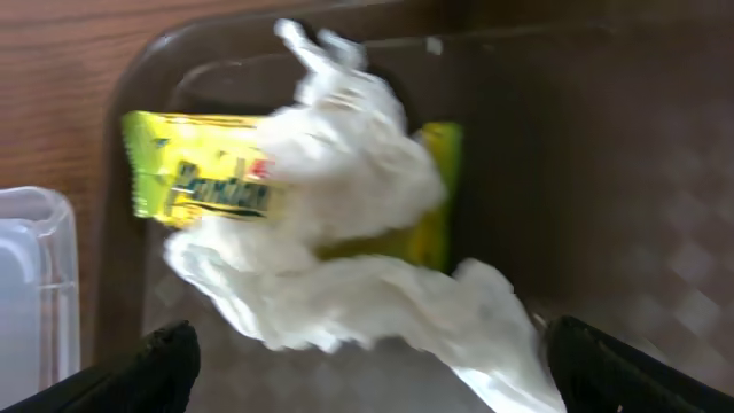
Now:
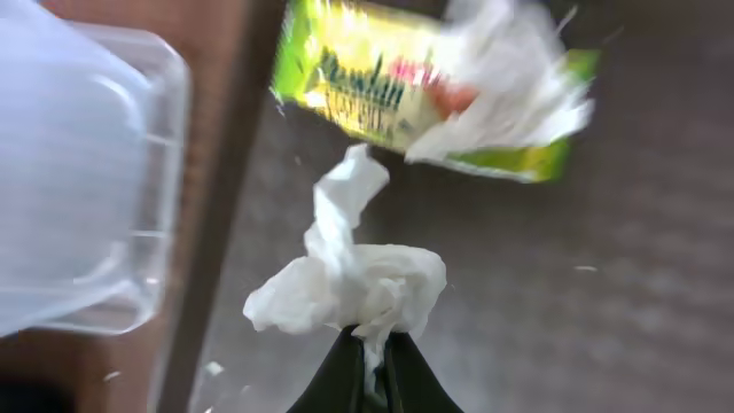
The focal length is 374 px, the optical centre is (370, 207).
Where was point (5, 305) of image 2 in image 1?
out of view
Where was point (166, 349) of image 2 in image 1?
out of view
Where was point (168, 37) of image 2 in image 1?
[48, 180]
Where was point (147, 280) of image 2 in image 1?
out of view
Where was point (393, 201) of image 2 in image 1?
hidden
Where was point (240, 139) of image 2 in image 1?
[127, 262]
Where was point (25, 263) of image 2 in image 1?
out of view
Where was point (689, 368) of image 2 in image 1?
out of view
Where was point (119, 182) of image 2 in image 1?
[20, 338]
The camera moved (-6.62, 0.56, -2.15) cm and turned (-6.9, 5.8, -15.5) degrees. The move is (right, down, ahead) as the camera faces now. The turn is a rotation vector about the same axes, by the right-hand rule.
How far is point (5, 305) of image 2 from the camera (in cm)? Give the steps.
Match in image 1: out of view, so can't triangulate
Estimated depth ~ 17.5 cm
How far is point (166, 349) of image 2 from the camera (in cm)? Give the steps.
Match in image 1: out of view, so can't triangulate
Estimated depth ~ 17.8 cm
